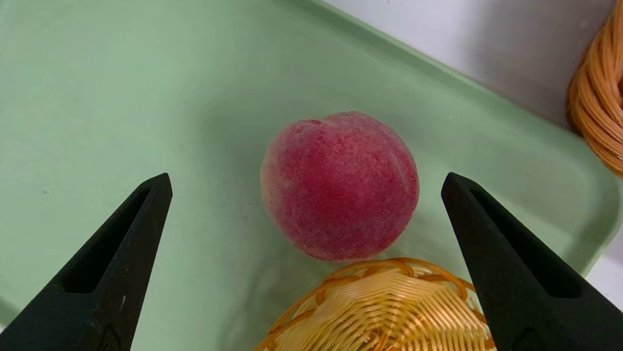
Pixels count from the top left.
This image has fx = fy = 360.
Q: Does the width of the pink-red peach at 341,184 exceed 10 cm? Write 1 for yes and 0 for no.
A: 0
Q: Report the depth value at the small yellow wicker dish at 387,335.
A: 7.4 in.
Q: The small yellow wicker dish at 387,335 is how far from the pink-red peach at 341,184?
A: 4.0 in.
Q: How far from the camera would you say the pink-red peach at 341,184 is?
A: 5.3 in.
